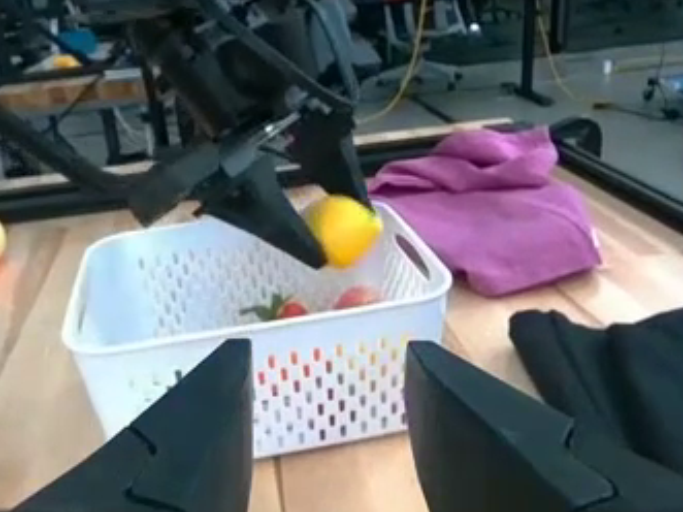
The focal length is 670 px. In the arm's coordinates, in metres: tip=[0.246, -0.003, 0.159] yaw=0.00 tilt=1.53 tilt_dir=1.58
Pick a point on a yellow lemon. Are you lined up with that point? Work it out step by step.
Yellow lemon: pixel (341, 221)
Where the gripper would land if lowered straight down: below the image
Offset right in the image ≈ 0.014 m
Offset up in the image ≈ 0.270 m
Image right, in the arm's axes = (cos(yaw), sin(yaw)) = (cos(0.00), sin(0.00)) = (1.000, 0.000)
Image up, in the arm's axes = (-sin(yaw), cos(yaw)) = (0.000, 1.000)
Move = offset right × image right + offset up × image up = 0.014 × (1.000, 0.000) + 0.270 × (0.000, 1.000) = (0.014, 0.270) m
Goal = tip + move = (0.246, -0.003) + (0.014, 0.270) = (0.260, 0.267) m
Distance to move = √(0.014² + 0.270²) = 0.270 m
Lined up (within 0.02 m)? 0.270 ≥ 0.02, so no
